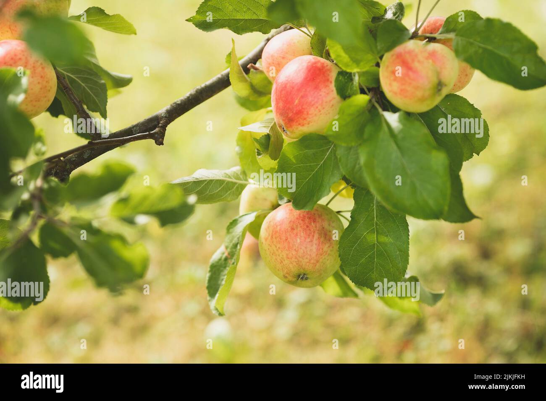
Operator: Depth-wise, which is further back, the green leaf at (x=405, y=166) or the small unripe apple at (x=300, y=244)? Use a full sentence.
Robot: Comparing how far the green leaf at (x=405, y=166) and the small unripe apple at (x=300, y=244) are from the camera, the farther is the small unripe apple.
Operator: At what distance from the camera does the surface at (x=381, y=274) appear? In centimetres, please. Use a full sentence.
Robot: The surface at (x=381, y=274) appears at a camera distance of 56.1 centimetres.
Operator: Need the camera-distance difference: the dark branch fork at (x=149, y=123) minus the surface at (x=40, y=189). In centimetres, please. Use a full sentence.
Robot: The depth of the dark branch fork at (x=149, y=123) minus the depth of the surface at (x=40, y=189) comes out to 17.3 centimetres.
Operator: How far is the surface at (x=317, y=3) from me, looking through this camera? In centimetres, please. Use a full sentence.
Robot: Seen from the camera, the surface at (x=317, y=3) lies at a depth of 43.0 centimetres.
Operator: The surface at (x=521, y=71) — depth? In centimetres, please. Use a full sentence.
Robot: Relative to the camera, the surface at (x=521, y=71) sits at a depth of 47.6 centimetres.
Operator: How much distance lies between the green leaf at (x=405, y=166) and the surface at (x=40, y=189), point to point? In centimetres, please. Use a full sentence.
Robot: The Euclidean distance from the green leaf at (x=405, y=166) to the surface at (x=40, y=189) measures 21.7 centimetres.
